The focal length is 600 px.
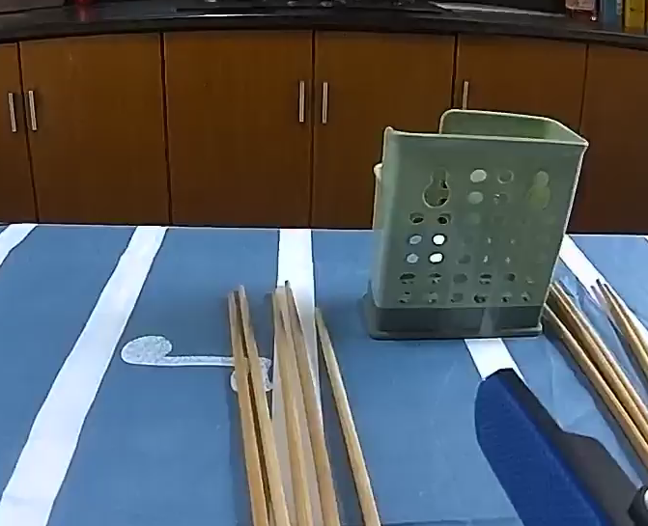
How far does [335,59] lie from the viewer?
4.652ft

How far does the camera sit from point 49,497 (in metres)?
0.25

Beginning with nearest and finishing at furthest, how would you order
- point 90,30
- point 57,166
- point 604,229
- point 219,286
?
point 219,286
point 90,30
point 57,166
point 604,229

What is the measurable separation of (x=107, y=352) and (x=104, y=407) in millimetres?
55

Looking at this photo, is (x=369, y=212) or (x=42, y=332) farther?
(x=369, y=212)

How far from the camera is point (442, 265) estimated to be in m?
0.38

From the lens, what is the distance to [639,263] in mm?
519

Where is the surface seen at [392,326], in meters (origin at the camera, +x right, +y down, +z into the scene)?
(0.047, 0.043, 0.397)

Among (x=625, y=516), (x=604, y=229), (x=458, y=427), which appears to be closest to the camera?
(x=625, y=516)

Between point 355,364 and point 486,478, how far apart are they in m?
0.12

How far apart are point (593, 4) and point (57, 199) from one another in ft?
6.28

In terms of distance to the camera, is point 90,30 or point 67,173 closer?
point 90,30

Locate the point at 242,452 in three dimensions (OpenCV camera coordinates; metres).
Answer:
(-0.040, 0.099, 0.296)

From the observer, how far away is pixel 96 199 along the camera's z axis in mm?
1496

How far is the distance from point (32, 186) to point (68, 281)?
3.922 ft

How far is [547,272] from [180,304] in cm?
26.0

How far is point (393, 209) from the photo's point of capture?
1.169ft

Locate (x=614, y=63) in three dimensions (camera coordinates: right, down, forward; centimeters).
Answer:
(86.5, -55.0, 151.1)

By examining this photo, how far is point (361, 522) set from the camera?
260 mm

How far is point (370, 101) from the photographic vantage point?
1.48 m

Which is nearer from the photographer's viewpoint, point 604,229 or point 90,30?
point 90,30

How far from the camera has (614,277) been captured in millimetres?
491

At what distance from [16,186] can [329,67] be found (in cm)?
89.7
